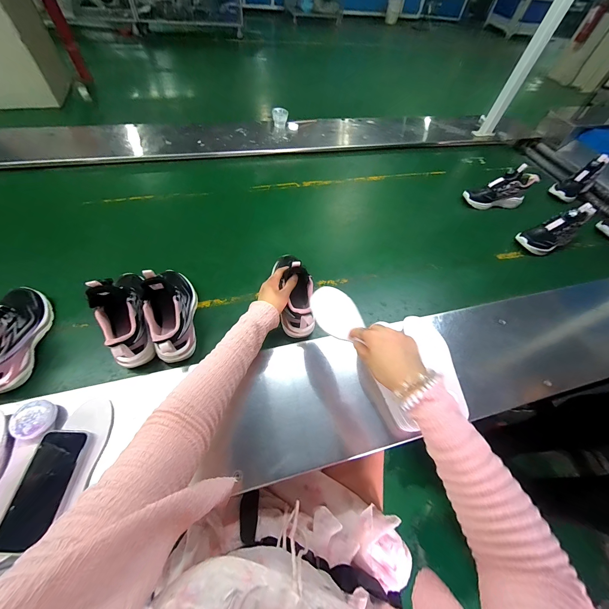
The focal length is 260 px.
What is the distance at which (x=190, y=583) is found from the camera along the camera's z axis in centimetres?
22.7

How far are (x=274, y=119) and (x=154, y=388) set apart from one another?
1070 mm

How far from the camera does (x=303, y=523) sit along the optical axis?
457 mm

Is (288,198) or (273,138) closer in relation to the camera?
(288,198)

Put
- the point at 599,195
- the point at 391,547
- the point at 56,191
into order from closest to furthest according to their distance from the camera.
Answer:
the point at 391,547, the point at 56,191, the point at 599,195

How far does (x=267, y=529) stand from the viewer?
17.25 inches

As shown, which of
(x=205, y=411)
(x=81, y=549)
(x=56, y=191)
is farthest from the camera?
(x=56, y=191)

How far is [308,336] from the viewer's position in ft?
1.956

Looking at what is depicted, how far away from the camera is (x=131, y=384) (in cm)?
49.2

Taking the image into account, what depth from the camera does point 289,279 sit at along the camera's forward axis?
0.560m

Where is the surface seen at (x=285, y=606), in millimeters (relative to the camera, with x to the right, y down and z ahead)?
(-15, 242, 210)

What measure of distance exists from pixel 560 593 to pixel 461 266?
72.1 centimetres

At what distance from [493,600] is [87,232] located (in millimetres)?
1270

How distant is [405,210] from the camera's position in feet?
3.054

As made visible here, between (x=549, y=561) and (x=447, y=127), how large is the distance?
1.487 m

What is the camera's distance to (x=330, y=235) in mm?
825

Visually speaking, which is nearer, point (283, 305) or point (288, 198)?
point (283, 305)

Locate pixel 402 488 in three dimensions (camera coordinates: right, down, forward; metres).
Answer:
(0.388, 0.728, 1.035)

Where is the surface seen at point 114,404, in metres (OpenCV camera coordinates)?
(-0.336, 0.177, 0.463)

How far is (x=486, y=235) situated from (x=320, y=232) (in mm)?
582

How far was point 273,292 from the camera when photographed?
0.536m

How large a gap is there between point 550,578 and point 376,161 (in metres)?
1.214

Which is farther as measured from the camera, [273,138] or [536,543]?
[273,138]
